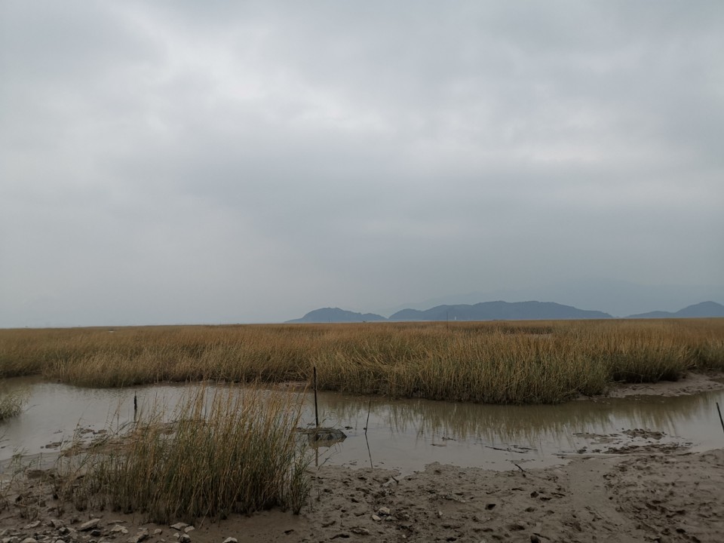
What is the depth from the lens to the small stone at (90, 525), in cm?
331.4
